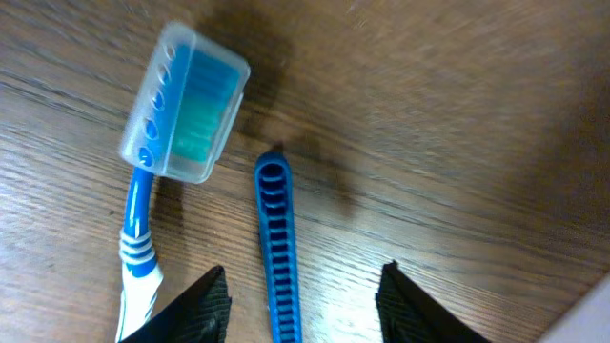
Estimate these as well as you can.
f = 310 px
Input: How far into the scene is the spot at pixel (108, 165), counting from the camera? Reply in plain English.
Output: The spot at pixel (108, 165) sits about 9.3cm away.
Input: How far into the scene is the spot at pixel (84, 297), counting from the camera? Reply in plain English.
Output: The spot at pixel (84, 297) sits about 10.7cm away.
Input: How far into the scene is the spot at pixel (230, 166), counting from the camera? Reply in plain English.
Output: The spot at pixel (230, 166) sits about 9.8cm away.
